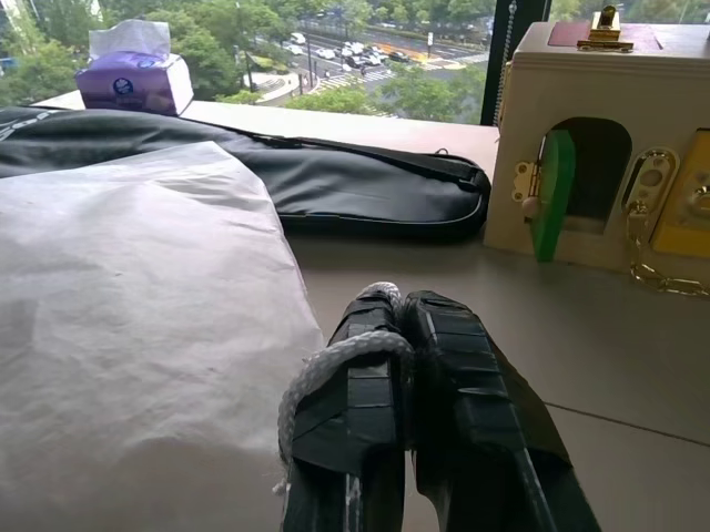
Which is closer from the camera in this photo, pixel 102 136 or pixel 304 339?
pixel 304 339

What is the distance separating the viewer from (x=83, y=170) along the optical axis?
325 mm

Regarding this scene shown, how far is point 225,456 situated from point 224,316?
0.226ft

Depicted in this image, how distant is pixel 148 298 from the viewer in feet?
0.64

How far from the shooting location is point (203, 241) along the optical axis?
244mm

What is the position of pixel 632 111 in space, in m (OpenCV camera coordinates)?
(0.157, -0.084, 0.230)

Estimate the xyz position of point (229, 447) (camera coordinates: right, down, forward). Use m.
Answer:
(-0.037, 0.059, 0.143)

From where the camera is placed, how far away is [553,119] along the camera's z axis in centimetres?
24.5

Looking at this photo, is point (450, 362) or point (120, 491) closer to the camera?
point (450, 362)

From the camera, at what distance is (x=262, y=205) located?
295 mm

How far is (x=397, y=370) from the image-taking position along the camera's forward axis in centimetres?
6.9

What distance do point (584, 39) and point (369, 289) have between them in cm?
24.4

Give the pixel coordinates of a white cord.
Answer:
(326, 366)

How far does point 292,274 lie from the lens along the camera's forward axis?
23.9 centimetres

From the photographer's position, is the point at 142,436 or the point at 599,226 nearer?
the point at 142,436

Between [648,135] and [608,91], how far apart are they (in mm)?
34

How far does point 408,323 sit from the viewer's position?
0.269 ft

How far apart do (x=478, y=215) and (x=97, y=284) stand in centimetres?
23.7
